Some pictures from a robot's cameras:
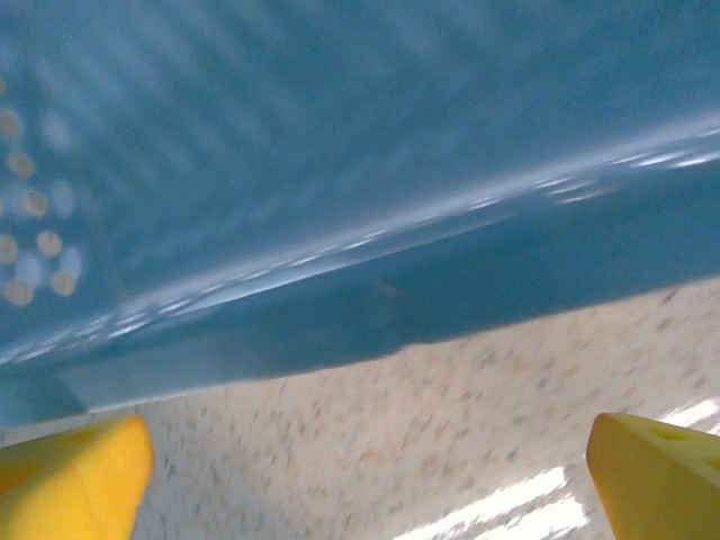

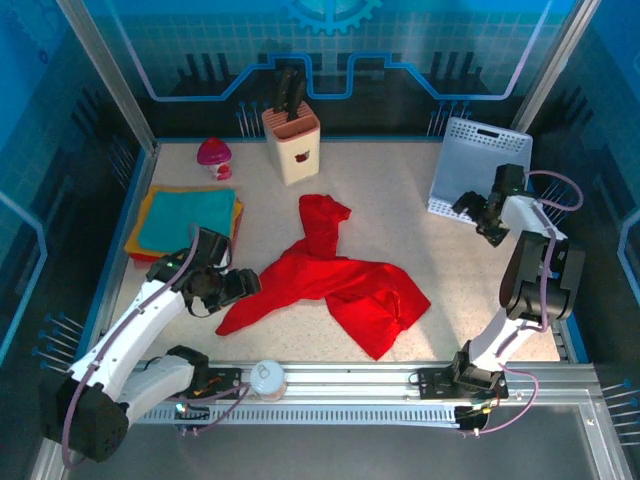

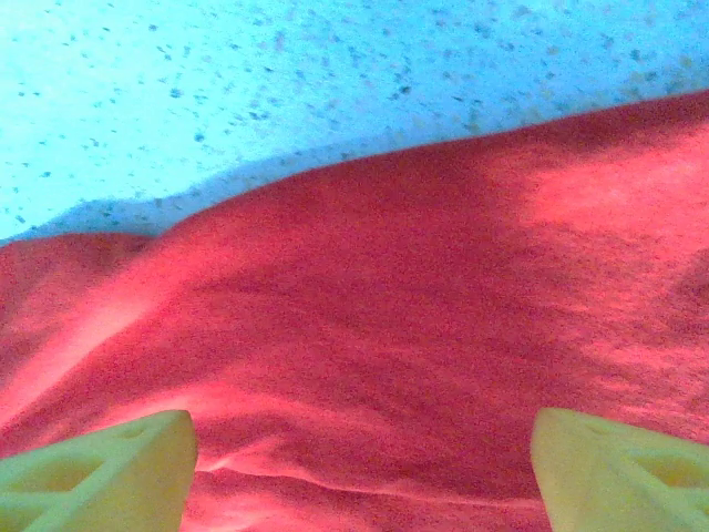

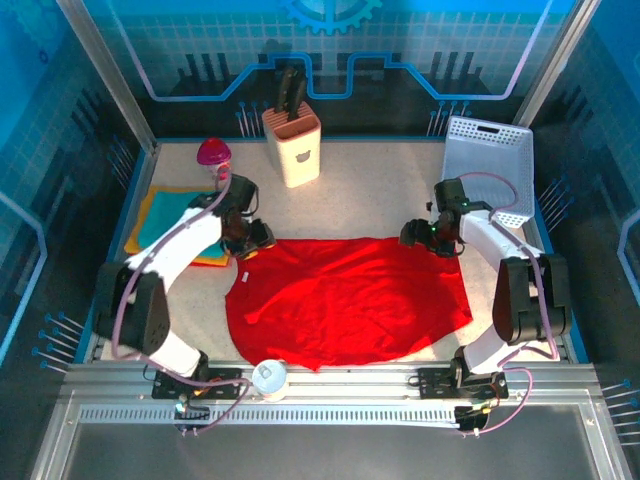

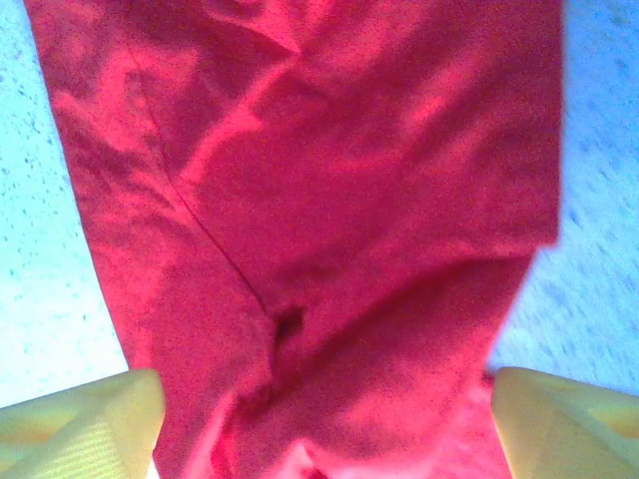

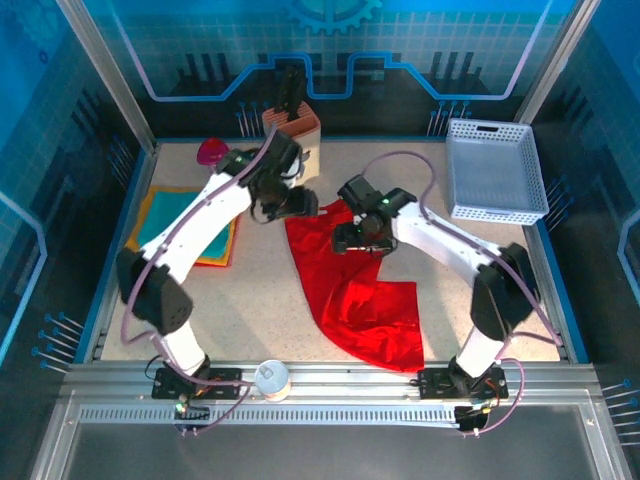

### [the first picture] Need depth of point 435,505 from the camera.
15.3 cm

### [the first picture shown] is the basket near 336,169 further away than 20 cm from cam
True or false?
false

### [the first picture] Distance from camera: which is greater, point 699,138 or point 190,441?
point 190,441

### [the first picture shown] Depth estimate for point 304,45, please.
14.0 cm

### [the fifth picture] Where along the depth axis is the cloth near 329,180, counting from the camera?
18.5 cm

